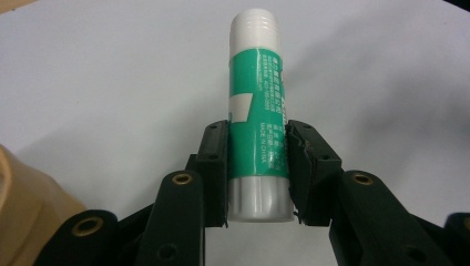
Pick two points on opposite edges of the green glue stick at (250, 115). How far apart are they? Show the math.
Real size ≈ 2.0 cm
Endpoints: (230, 115), (285, 115)
Size in pixels = 285 - 230 = 55 px
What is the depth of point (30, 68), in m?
0.206
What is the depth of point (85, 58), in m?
0.218
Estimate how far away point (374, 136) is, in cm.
20.1
